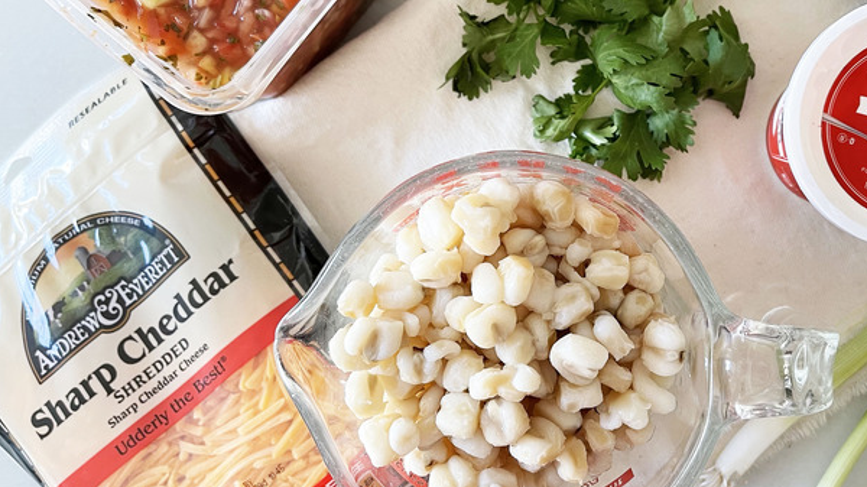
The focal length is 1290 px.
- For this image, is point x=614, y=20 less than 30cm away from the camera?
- no
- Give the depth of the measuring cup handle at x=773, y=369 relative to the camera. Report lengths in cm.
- 43.1cm
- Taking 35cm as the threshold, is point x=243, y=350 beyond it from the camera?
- yes
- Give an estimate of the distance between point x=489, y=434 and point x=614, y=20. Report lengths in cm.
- 17.0cm
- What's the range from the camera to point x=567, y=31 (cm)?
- 51.3cm
